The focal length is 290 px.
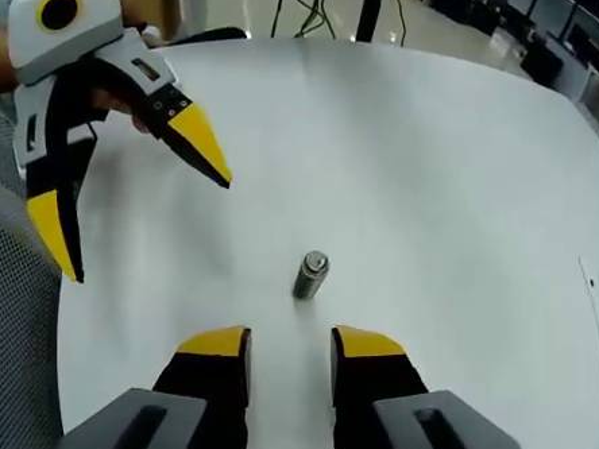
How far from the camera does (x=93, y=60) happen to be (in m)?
0.12

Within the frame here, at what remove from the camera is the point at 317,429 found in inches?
5.96

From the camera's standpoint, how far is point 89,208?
0.21 metres

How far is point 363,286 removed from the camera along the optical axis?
20.7 cm

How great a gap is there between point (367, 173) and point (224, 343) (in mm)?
212

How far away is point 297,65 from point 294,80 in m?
0.04

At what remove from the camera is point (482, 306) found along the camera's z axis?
0.676ft

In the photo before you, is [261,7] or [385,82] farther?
[261,7]

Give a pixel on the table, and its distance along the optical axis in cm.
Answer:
[459, 155], 29.8 cm

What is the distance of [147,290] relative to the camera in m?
0.18

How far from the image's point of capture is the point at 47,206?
0.10 m

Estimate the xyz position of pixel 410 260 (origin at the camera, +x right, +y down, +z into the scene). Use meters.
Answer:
(0.092, 0.031, 0.222)

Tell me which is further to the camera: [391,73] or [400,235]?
[391,73]

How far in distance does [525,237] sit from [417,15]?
14.578 ft

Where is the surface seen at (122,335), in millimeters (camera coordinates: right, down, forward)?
(-124, 81, 164)

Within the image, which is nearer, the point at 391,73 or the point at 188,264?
the point at 188,264

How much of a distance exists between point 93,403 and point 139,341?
66mm

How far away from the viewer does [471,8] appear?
122.07 inches
